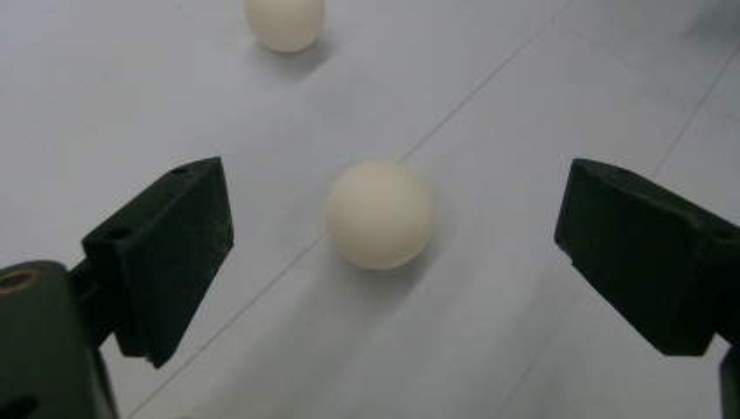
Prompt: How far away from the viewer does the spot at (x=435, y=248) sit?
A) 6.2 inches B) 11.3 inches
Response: A

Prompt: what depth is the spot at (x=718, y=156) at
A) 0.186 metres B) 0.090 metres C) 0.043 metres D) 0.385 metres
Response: A

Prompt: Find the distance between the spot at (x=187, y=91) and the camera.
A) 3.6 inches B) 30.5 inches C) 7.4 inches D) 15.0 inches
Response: C

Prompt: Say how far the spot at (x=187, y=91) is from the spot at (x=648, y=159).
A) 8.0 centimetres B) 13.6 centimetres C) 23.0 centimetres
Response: C

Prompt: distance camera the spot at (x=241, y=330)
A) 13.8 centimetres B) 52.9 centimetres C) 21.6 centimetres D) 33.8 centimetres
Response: A

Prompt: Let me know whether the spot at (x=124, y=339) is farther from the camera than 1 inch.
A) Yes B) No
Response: A

